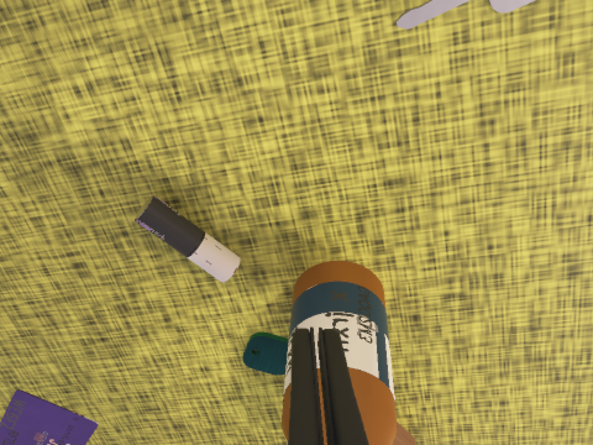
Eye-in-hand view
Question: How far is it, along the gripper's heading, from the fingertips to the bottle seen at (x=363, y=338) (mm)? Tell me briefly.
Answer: About 96 mm.

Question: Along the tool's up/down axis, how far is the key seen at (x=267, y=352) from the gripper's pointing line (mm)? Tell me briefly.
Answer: Jog 128 mm down.

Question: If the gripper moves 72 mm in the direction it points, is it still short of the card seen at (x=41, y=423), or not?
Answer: yes

